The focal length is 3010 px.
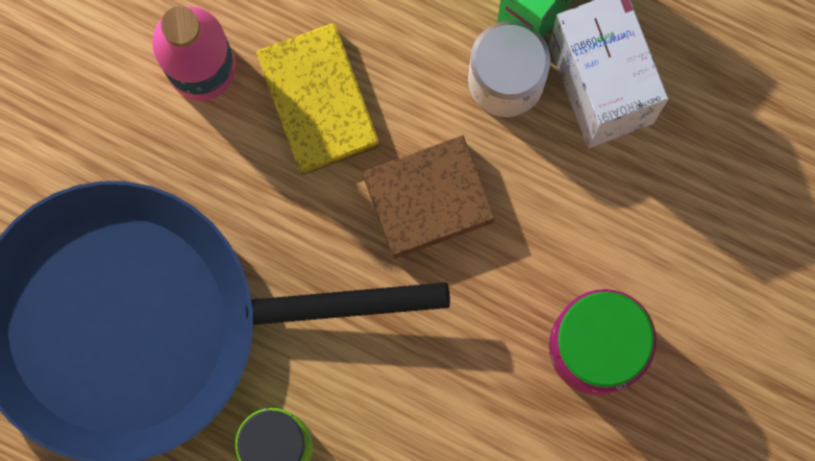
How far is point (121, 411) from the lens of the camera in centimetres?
257.4

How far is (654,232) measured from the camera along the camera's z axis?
101.96 inches

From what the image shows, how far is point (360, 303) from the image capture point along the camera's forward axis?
252.3 centimetres

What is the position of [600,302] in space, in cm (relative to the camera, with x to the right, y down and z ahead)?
(15.8, 5.9, 246.5)

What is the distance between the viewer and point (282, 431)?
2449mm

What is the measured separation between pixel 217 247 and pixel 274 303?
0.071 m

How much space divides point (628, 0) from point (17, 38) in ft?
1.784

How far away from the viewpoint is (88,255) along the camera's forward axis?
101.81 inches

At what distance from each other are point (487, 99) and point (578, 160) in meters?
0.122

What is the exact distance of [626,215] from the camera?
2591 millimetres

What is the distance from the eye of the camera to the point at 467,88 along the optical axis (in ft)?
8.535

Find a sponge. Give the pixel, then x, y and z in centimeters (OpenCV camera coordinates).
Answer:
(317, 98), at (-7.7, -11.3, 257.2)

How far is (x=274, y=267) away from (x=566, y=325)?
0.279 metres

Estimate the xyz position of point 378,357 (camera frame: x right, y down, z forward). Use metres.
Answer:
(-0.025, 0.109, 2.581)

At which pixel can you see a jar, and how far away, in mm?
[602, 342], 2462 mm

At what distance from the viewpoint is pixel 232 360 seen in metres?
2.555
